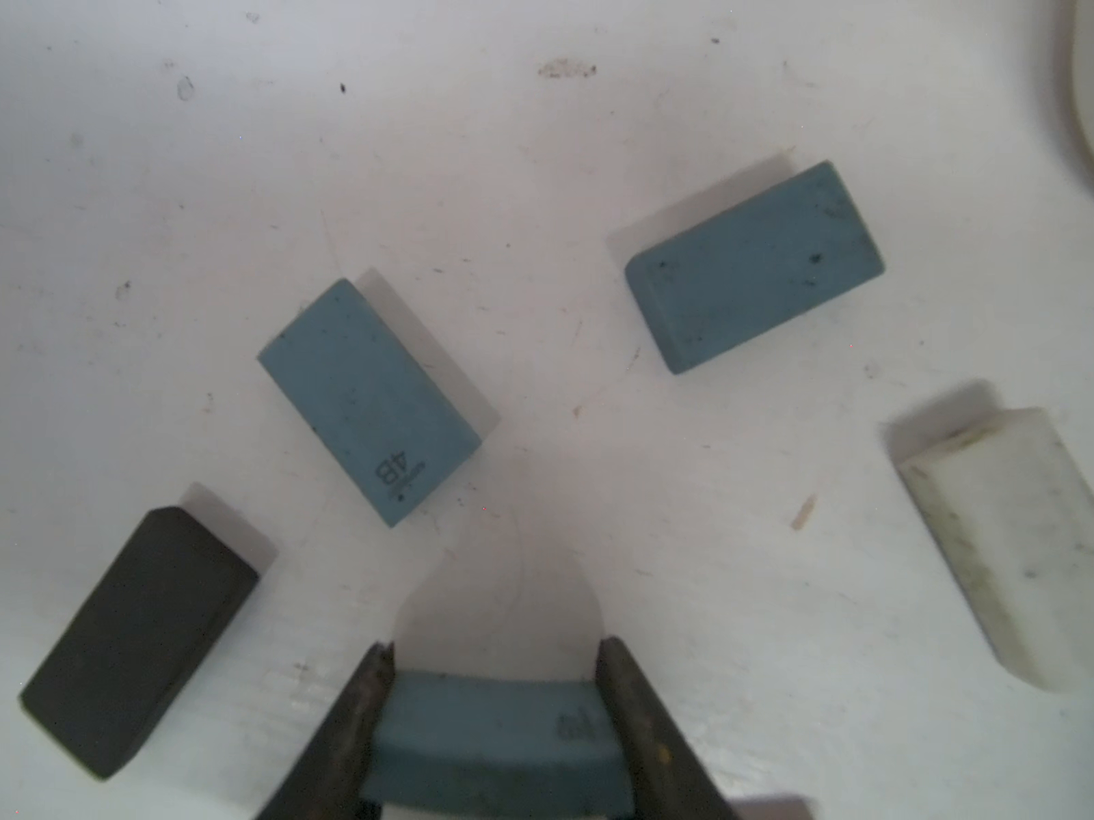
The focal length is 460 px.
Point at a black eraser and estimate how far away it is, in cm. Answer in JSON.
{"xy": [169, 593], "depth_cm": 9.4}
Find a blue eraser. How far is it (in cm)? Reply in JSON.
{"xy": [785, 251], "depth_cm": 9.1}
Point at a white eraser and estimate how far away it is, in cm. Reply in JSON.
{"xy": [1032, 553], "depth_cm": 8.5}
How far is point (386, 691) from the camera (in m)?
0.088
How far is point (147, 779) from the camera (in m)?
0.100
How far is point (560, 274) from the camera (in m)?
0.102
